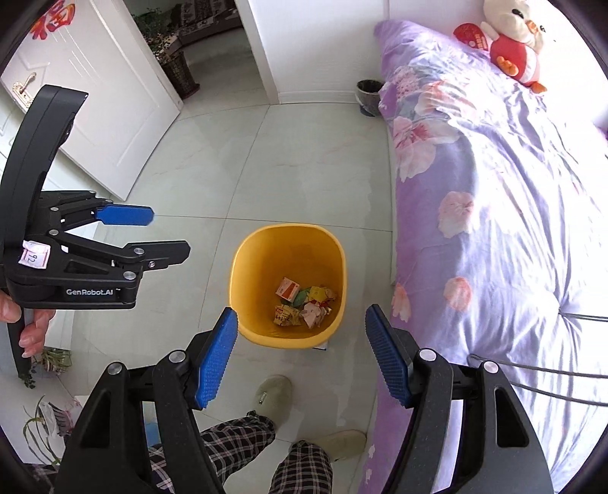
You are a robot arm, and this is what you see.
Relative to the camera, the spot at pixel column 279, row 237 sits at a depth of 475 mm.
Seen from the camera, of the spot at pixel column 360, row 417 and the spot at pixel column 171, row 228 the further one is the spot at pixel column 171, row 228.
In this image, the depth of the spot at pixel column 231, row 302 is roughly 401 mm.
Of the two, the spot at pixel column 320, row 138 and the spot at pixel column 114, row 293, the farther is the spot at pixel column 320, row 138.
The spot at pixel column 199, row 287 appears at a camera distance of 829 mm.
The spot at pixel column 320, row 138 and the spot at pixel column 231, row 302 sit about 897 mm from each other.
